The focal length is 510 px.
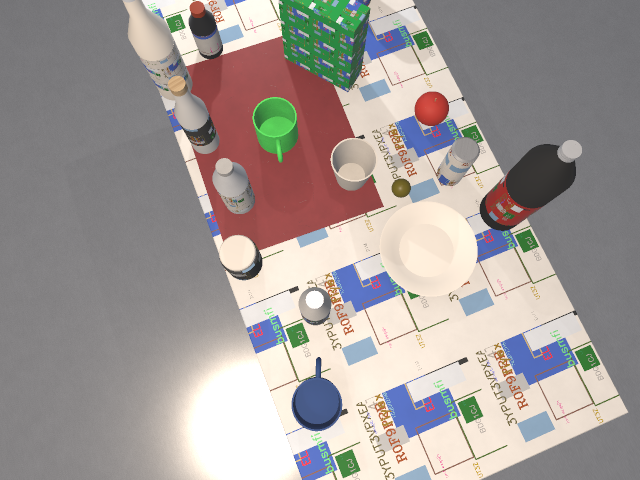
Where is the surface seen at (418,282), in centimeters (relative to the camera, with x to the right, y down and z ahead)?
(19.6, 8.5, 102.2)

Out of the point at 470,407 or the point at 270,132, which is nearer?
the point at 470,407

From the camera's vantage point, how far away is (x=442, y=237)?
105.0cm

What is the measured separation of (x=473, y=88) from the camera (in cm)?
200.2

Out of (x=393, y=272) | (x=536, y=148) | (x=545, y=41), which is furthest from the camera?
(x=545, y=41)

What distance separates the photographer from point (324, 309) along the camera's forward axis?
2.889ft

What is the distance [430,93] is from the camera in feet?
3.497

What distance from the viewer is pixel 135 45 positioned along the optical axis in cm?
94.6

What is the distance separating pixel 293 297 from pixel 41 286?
1.222 m

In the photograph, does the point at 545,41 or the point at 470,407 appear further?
the point at 545,41

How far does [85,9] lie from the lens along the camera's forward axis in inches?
82.09

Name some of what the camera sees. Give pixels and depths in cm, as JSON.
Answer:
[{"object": "bottle", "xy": [193, 117], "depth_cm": 95.2}, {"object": "can", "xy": [458, 161], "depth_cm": 95.8}]

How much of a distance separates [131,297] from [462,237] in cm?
123.9

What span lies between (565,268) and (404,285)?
108.8 cm

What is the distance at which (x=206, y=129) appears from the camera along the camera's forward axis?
1008 millimetres

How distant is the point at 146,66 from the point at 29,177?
1171mm

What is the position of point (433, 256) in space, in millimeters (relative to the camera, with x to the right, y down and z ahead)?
(230, 34, 1041)

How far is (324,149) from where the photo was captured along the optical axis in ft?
3.609
